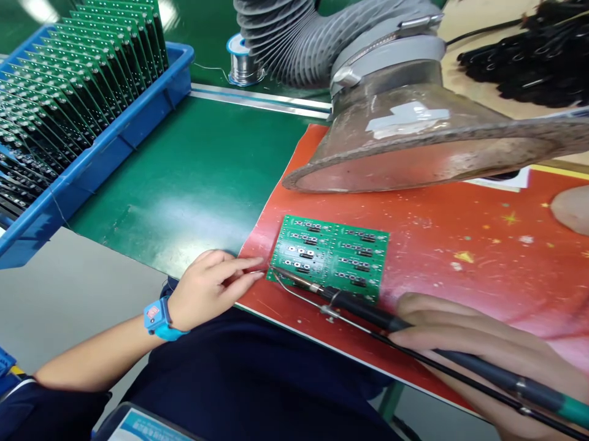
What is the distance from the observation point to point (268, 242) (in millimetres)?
276

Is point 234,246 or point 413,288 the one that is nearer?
point 234,246

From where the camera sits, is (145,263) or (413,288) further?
(413,288)

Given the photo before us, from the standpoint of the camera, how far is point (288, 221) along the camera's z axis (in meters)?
0.278

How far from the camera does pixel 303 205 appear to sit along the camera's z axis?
30.2 centimetres

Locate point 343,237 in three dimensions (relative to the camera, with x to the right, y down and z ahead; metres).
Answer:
(0.054, 0.027, 0.289)

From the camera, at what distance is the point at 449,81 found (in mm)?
379

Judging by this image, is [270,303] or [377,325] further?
[270,303]

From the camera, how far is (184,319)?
0.178m

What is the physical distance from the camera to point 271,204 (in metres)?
0.289

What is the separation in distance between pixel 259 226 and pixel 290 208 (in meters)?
0.055

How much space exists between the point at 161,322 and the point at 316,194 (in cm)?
28.7

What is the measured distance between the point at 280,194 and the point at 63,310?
1361 mm

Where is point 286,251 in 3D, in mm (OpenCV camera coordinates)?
(-11, 52, 266)

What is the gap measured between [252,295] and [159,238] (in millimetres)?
165

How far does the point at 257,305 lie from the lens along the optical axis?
0.826 ft

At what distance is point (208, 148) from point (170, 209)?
5.98 inches

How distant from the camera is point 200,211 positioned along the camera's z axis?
259mm

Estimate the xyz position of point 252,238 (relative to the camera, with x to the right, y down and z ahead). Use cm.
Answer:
(-5.4, 3.2, 27.0)

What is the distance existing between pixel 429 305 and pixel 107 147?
42.4 centimetres

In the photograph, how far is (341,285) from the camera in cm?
27.3
